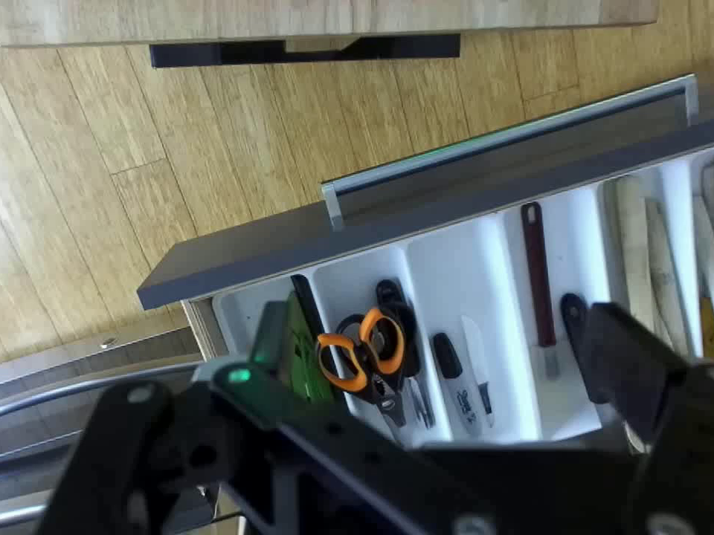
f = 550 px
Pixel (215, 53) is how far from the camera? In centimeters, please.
55.1 cm
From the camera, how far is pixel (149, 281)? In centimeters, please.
45.6 cm
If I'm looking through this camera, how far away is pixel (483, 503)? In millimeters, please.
75 mm
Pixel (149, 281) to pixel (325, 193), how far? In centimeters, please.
16.9 cm
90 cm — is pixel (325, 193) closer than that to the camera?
yes
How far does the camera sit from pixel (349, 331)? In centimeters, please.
56.0 cm
